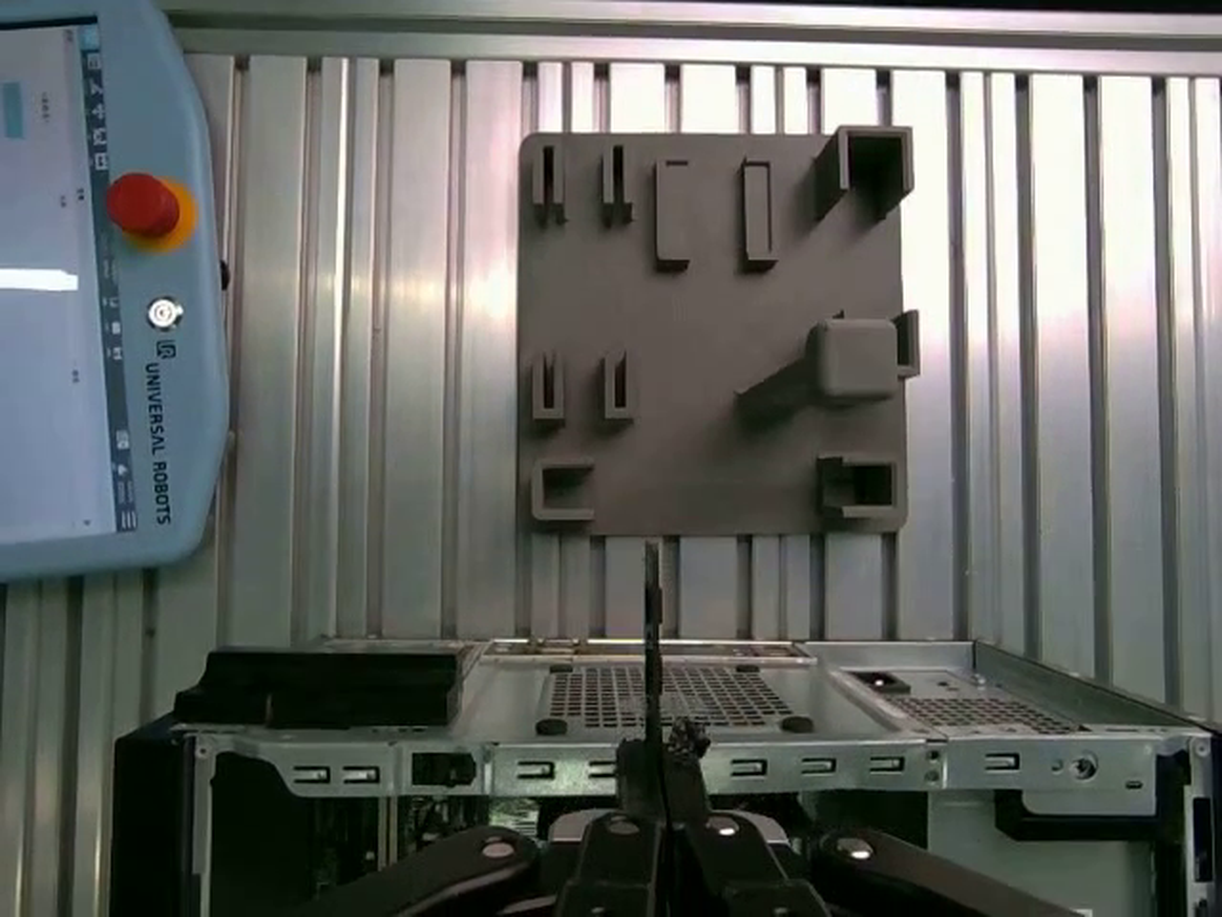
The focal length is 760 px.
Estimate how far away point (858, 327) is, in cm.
26.8
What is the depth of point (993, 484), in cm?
41.3
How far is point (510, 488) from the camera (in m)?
0.405
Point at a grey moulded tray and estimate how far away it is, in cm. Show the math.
Position in the image: (718, 342)
Endpoints: (520, 330), (917, 330)
Apparent size = 917 - 520 = 397 px
True size ≈ 20.4 cm
Depth = focal length * true size / apparent size = 760 * 20.4 / 397 = 39.1 cm
